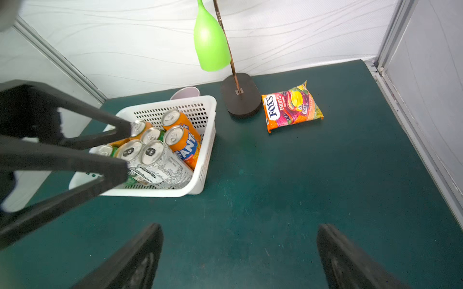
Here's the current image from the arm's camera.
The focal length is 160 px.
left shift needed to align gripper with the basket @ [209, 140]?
yes
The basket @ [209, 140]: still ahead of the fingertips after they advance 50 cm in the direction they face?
no
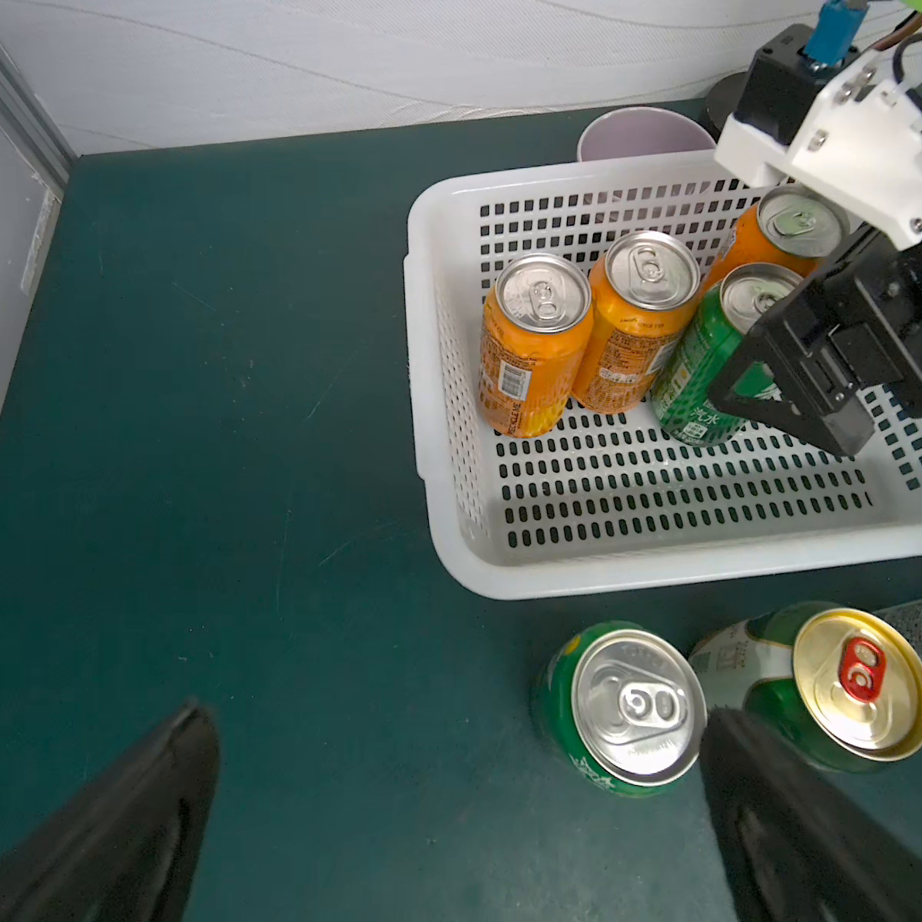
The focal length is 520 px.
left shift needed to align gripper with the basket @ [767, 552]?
no
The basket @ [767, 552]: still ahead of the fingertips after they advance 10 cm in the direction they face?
yes
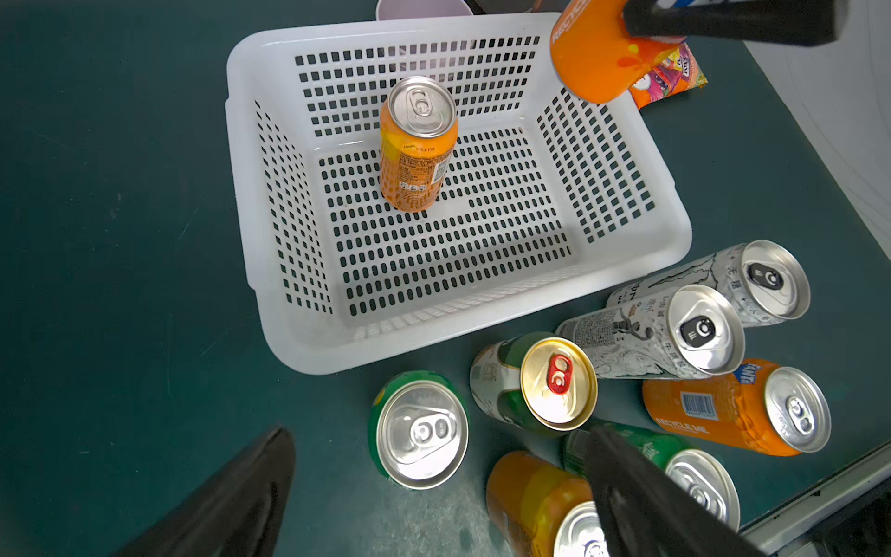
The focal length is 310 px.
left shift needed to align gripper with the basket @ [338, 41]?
yes
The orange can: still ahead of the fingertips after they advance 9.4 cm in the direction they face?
yes
